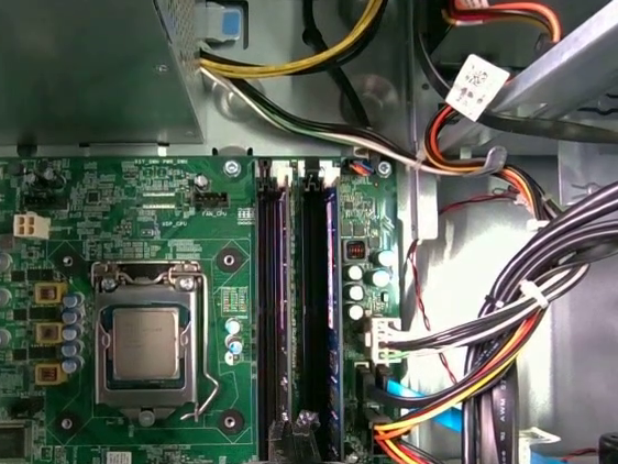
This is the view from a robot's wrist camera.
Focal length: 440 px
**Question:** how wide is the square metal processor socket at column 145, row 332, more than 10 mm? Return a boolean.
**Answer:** true

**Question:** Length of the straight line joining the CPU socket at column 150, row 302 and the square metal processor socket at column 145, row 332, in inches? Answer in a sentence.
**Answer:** In the real scene, the CPU socket at column 150, row 302 and the square metal processor socket at column 145, row 332 are separated by 0.5 in, point to point.

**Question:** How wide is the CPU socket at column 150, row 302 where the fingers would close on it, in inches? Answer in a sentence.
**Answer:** To grasp the CPU socket at column 150, row 302, the gripper must open about 1.9 in.

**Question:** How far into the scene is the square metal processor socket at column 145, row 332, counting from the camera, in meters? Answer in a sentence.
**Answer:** The square metal processor socket at column 145, row 332 has a depth from the camera of 0.197 m.

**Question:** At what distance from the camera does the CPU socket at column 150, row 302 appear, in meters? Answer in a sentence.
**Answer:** The CPU socket at column 150, row 302 is at a depth of 0.198 m.

